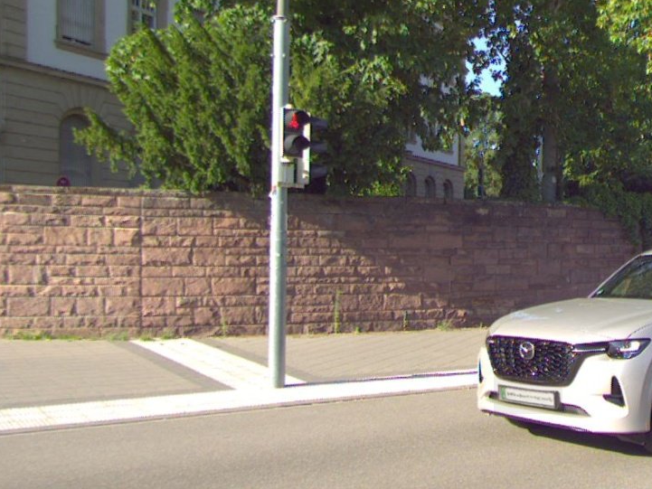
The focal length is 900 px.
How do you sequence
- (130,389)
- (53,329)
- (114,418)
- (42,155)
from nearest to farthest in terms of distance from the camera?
1. (114,418)
2. (130,389)
3. (53,329)
4. (42,155)

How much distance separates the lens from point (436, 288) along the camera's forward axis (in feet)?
53.6

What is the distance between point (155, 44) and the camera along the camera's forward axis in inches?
599

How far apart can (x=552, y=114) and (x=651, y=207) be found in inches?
118

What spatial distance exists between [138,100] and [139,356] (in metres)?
4.10

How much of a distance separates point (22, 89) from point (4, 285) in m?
14.6

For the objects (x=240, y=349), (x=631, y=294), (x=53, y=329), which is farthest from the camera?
(x=53, y=329)

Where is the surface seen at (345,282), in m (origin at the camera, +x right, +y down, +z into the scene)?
(0.38, 0.64, 15.87)

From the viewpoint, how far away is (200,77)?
45.3 ft

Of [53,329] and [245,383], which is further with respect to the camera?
[53,329]

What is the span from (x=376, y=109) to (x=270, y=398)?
6.74 meters

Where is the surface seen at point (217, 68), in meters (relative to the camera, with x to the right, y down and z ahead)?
(-1.70, -2.77, 15.39)

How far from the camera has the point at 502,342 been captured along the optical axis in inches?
295

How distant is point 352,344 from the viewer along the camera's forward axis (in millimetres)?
14000

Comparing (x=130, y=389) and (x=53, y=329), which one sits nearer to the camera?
(x=130, y=389)

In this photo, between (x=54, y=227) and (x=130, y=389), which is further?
(x=54, y=227)

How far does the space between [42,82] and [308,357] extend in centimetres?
1905

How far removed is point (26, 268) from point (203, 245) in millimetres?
2615

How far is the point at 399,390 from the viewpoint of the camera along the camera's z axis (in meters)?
10.4

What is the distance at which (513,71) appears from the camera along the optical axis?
16628 mm

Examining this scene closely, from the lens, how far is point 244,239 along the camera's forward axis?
1547cm

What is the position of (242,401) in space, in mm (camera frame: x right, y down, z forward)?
(-831, 1596, 9803)

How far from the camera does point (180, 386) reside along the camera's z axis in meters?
10.6
